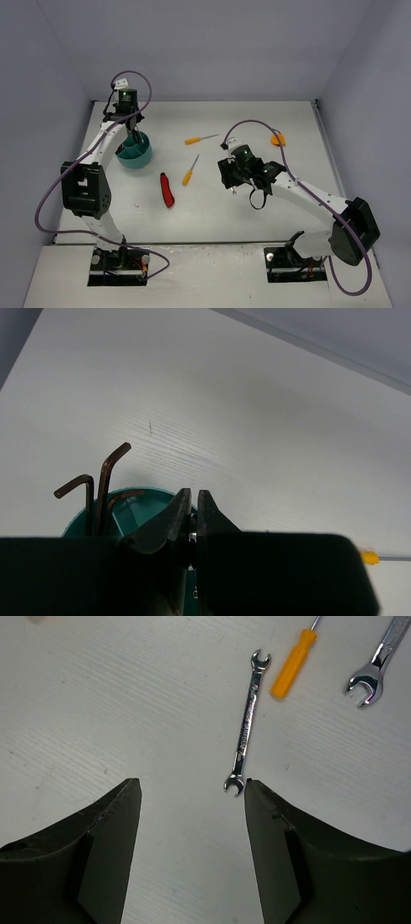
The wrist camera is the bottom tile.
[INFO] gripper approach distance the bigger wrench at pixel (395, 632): 12 cm.
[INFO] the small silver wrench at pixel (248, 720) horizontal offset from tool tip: 4 cm to the right.
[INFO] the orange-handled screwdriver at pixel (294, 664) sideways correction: 7 cm to the right.
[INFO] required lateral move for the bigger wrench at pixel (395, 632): Right.
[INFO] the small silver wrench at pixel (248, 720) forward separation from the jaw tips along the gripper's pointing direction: 9 cm.
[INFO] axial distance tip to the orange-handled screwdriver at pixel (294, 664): 11 cm.
